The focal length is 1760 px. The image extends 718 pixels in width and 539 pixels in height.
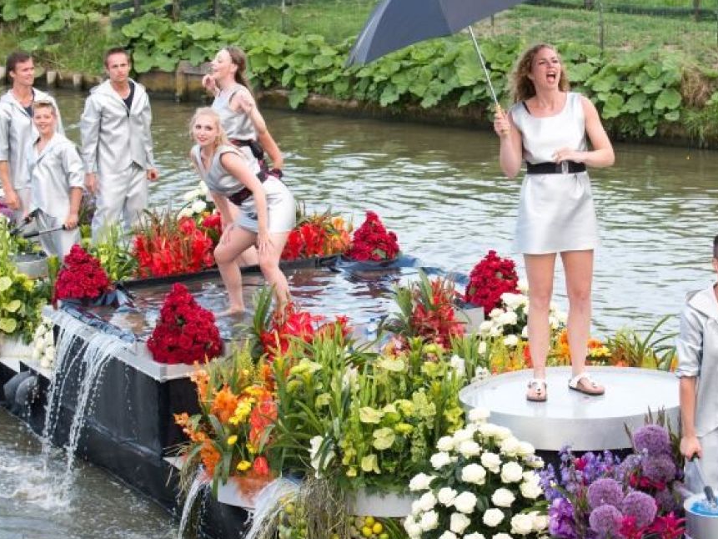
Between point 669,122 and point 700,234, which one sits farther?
point 669,122

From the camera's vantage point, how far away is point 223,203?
11.1 meters

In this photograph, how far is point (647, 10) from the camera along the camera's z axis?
85.4 feet

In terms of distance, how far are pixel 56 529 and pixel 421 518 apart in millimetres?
2906

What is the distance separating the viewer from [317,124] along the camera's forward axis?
2449 cm

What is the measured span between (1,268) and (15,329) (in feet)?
1.41

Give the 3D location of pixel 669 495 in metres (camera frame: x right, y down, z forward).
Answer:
(1.25, 0.91, 7.10)

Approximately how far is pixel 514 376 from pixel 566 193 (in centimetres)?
100

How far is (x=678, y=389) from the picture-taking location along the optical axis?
8.18 m

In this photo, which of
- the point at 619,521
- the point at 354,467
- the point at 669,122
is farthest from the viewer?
the point at 669,122

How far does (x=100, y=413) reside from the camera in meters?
10.5

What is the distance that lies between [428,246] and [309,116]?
10055mm

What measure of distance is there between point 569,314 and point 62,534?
310 cm

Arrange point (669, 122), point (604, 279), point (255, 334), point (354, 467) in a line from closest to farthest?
point (354, 467) → point (255, 334) → point (604, 279) → point (669, 122)

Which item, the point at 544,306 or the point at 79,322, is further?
the point at 79,322

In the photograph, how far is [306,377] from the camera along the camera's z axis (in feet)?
27.6

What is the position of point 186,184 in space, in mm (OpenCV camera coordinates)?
(-1909, -936, 19561)

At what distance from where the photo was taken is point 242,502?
871 cm

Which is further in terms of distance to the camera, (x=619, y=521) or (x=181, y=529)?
(x=181, y=529)

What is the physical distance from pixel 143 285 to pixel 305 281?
3.59 ft

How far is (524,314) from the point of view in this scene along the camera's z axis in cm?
1021

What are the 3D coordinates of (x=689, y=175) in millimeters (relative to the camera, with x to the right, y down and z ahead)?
(3649, -1037, 19387)

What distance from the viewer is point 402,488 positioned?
796 centimetres
